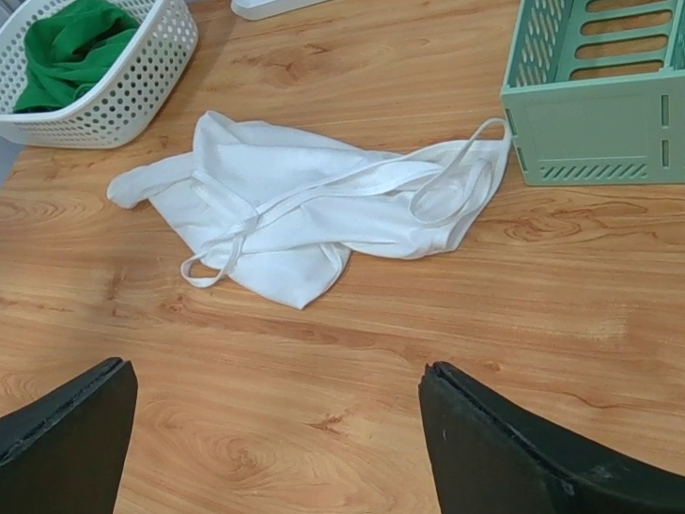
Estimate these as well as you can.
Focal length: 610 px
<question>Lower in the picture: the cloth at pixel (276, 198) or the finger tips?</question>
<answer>the finger tips</answer>
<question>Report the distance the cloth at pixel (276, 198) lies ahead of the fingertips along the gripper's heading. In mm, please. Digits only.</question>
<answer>292</answer>
